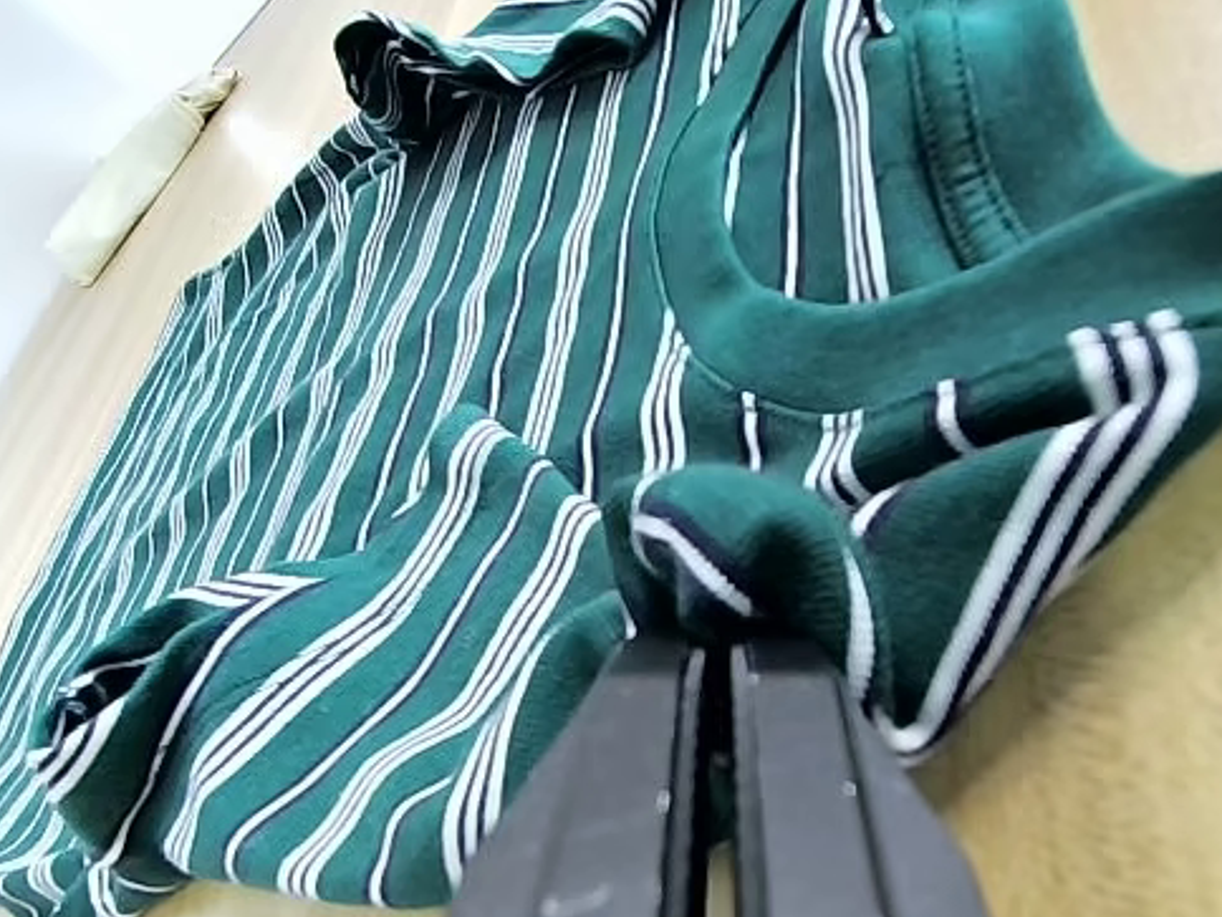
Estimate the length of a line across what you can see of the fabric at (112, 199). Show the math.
Actual size ≈ 21.1 cm
Edges: (63, 268), (204, 74)
Size in the image = √((204 − 63)² + (268 − 74)²) = 240 px
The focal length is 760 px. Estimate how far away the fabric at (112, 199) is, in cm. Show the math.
Depth = focal length × actual size ÷ size in the image = 760 × 21.1 ÷ 240 = 66.8 cm
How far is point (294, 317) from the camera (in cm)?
34.6
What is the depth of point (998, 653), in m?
0.087
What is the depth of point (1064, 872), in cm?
8.9
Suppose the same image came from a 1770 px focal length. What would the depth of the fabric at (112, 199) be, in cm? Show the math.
Depth = focal length × actual size ÷ size in the image = 1770 × 21.1 ÷ 240 = 155.6 cm
